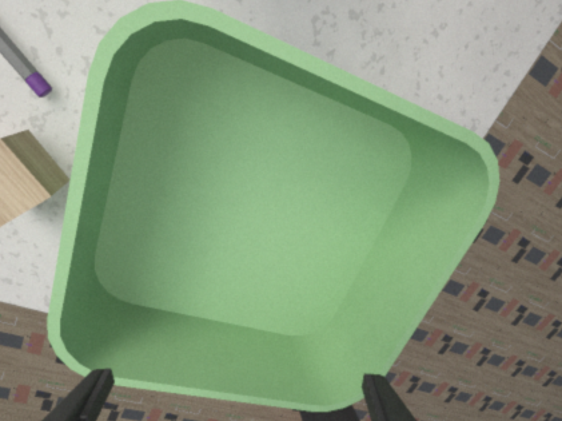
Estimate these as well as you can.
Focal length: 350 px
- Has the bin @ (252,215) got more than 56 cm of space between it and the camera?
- No
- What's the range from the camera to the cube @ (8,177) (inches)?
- 7.6 in
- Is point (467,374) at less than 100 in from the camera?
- Yes
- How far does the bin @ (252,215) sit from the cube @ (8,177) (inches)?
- 6.2 in
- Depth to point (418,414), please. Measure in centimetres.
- 184.8 cm
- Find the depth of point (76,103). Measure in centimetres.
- 22.4 cm
